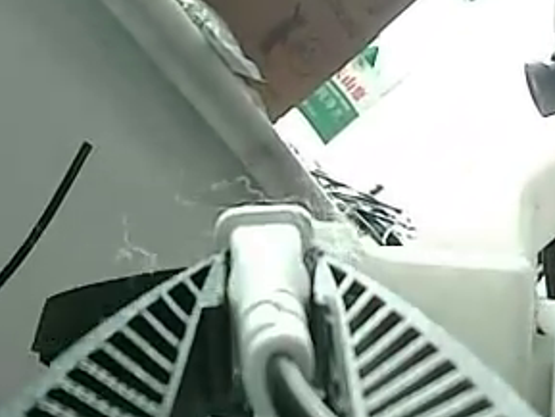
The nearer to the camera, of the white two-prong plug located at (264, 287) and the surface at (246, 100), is the white two-prong plug located at (264, 287).
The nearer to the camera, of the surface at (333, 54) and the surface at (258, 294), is the surface at (258, 294).
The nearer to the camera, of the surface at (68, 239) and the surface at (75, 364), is the surface at (75, 364).
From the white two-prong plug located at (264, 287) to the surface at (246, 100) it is 43 cm.
